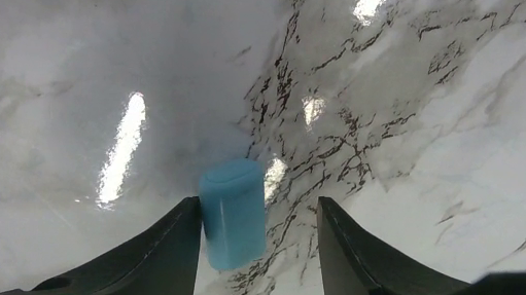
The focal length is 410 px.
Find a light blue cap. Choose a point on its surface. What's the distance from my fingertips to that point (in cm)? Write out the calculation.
Where the fingertips would meet: pixel (259, 208), depth ≈ 14.9 cm
Light blue cap: pixel (233, 209), depth ≈ 13.8 cm
Forward = object depth - fingertip depth = 13.8 - 14.9 = -1.1 cm
Right of the fingertips ≈ -0.8 cm
Down from the fingertips ≈ -0.1 cm
Total distance = √(forward² + right² + down²) = √((-1.1)² + (-0.8)² + (-0.1)²) = 1.4 cm
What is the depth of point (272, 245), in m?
0.175
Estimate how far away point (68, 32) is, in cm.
12.3
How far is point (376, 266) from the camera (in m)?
0.083
